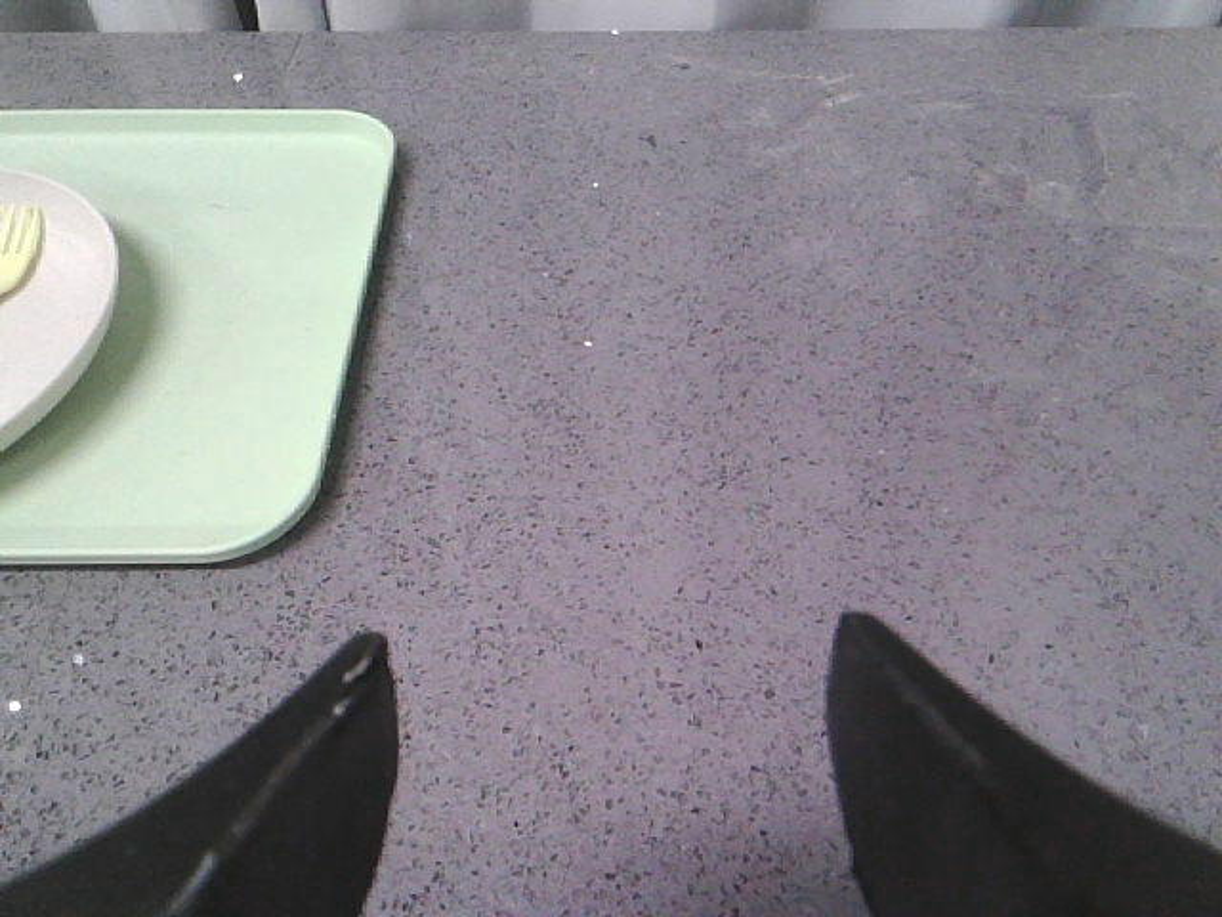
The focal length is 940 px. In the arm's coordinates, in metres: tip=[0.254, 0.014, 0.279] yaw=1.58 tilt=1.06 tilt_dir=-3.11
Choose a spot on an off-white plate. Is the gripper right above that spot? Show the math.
Off-white plate: at (58, 316)
Going straight down, the gripper lands: below the picture
Offset right in the picture ≈ -0.244 m
Offset up in the picture ≈ 0.249 m
Picture right, in the arm's axes = (cos(yaw), sin(yaw)) = (cos(1.58), sin(1.58)) = (-0.009, 1.000)
Picture up, in the arm's axes = (-sin(yaw), cos(yaw)) = (-1.000, -0.009)
Move = offset right × picture right + offset up × picture up = -0.244 × (-0.009, 1.000) + 0.249 × (-1.000, -0.009) = (-0.247, -0.246) m
Target = tip + move = (0.254, 0.014) + (-0.247, -0.246) = (0.007, -0.232) m
Distance to move = √((-0.247)² + (-0.246)²) = 0.349 m
Lined up (within 0.02 m)? 0.349 ≥ 0.02, so no
